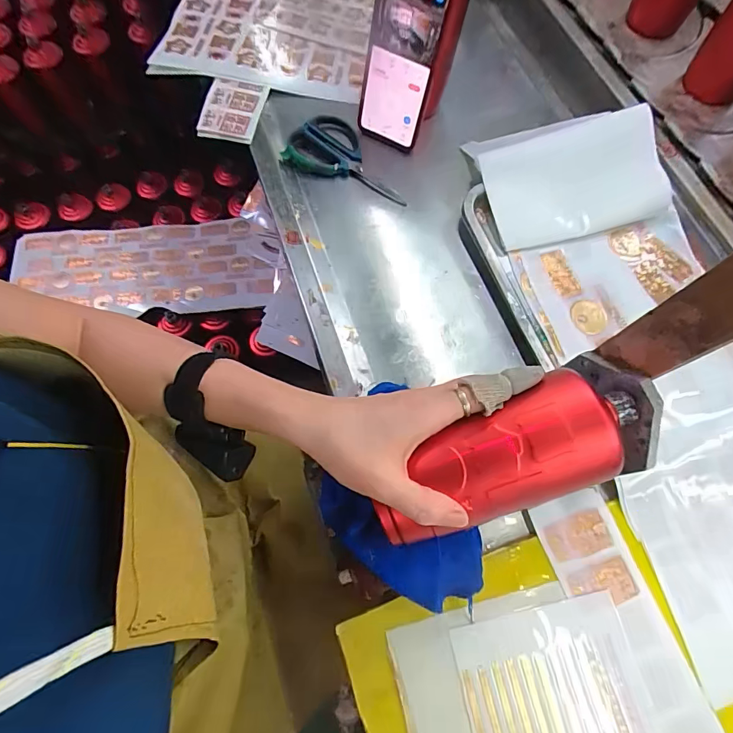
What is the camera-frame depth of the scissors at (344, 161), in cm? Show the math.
Opposite edges: (280, 161), (405, 202)
Real size across the view ≈ 16.1 cm
Size in pixels = √((405 − 280)² + (202 − 161)²) = 132 px
Focal length ≈ 420 px
Depth = focal length × real size / size in pixels = 420 × 16.1 / 132 = 51.2 cm
